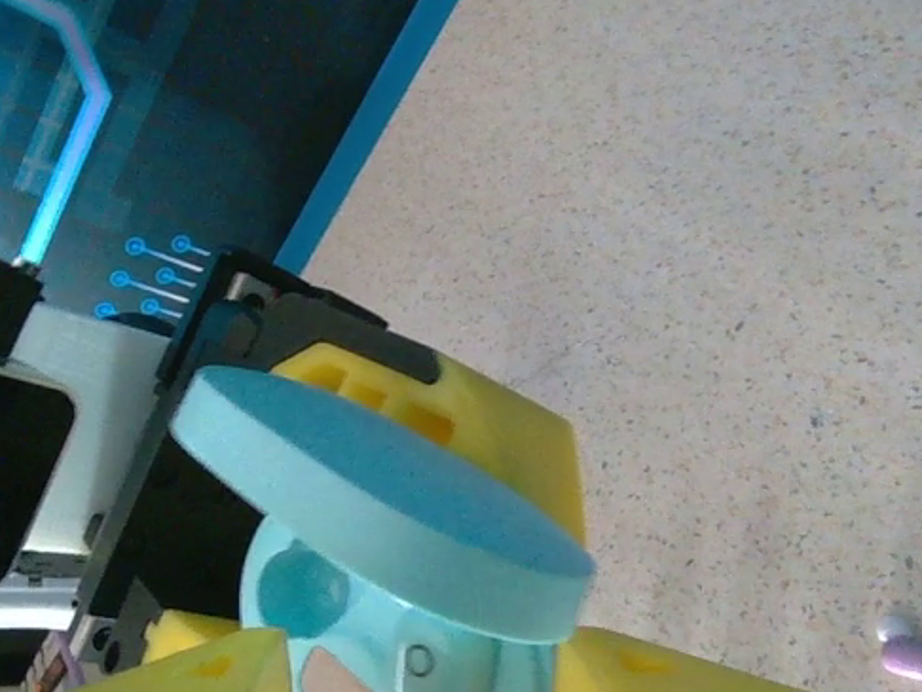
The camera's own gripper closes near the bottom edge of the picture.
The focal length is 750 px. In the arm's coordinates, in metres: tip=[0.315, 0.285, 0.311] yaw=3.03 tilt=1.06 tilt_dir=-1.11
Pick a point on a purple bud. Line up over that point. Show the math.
Purple bud: at (911, 656)
Spot straight below the gripper: (463, 664)
Error right in the picture ≈ -0.009 m (measured in the arm's xy plane; from this camera angle, the point appears right of the landing spot)
Error up in the picture ≈ 0.002 m
Picture right, in the arm's axes = (cos(yaw), sin(yaw)) = (cos(3.03), sin(3.03)) = (-0.994, 0.111)
Picture up, in the arm's axes = (-sin(yaw), cos(yaw)) = (-0.111, -0.994)
Move = error right × picture right + error up × picture up = -0.009 × (-0.994, 0.111) + 0.002 × (-0.111, -0.994) = (0.009, -0.003) m
Goal = tip + move = (0.315, 0.285) + (0.009, -0.003) = (0.324, 0.282) m
Length of the move = √(0.009² + (-0.003)²) = 0.009 m
Lined up before the move (within 0.02 m)? 0.009 < 0.02, so yes
